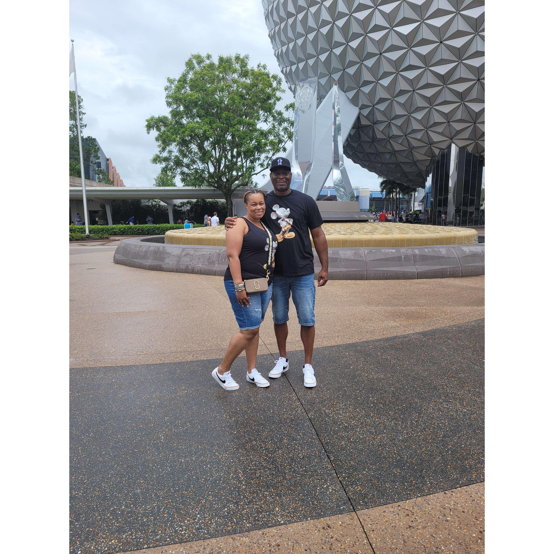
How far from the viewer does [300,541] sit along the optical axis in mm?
1797

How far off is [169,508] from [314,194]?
18.4 meters

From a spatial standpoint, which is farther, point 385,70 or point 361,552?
point 385,70

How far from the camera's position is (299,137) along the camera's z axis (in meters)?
19.7

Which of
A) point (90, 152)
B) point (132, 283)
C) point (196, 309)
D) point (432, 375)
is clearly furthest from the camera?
point (90, 152)

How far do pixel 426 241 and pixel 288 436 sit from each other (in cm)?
889

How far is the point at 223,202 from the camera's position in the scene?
38406mm

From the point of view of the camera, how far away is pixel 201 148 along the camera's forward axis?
30.1m

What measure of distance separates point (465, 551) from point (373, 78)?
2761 cm

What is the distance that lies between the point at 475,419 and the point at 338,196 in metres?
17.0

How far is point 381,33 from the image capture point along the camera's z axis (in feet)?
75.4

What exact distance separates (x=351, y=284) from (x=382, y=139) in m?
25.3

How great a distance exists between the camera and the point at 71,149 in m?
49.6

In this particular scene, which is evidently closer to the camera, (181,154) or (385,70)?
(385,70)

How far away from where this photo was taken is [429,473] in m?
2.27

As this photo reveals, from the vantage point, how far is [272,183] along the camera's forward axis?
3.07 metres

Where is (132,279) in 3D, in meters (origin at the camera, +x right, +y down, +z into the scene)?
(-3.39, 0.06, 9.24)

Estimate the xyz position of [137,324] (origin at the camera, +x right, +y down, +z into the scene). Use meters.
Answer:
(-1.95, 0.66, 5.50)

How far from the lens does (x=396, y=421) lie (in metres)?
2.82

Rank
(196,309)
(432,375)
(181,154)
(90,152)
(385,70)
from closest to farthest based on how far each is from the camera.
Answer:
(432,375) → (196,309) → (385,70) → (181,154) → (90,152)

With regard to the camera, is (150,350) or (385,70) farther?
(385,70)

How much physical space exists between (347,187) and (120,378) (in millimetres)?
17084

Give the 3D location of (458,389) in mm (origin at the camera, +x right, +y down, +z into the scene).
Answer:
(1541, 953, 3334)
